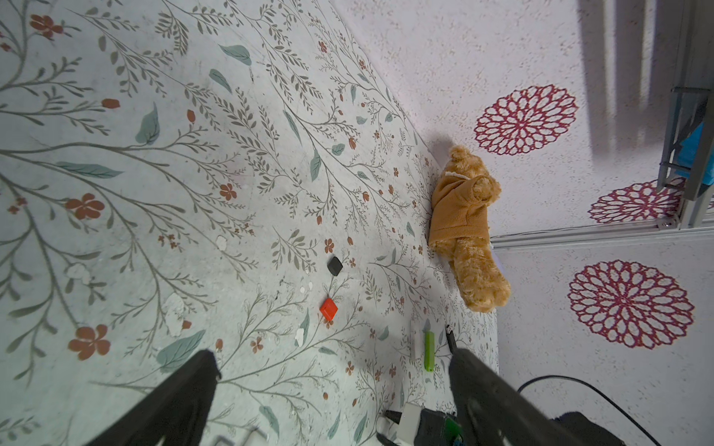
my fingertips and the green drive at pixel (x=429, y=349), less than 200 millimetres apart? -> No
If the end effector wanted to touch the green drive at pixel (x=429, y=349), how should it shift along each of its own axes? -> 152 millimetres right, 285 millimetres down and 222 millimetres forward
